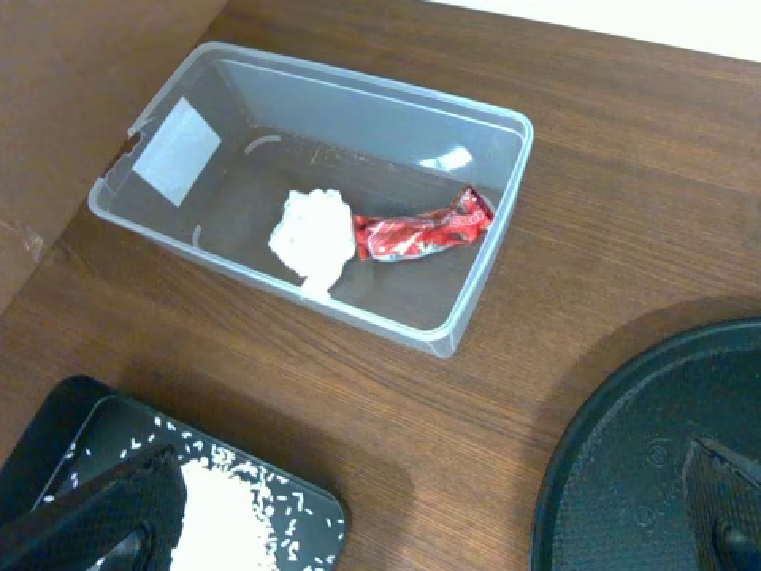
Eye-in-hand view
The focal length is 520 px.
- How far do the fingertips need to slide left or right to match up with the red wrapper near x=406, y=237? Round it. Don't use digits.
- Left three centimetres
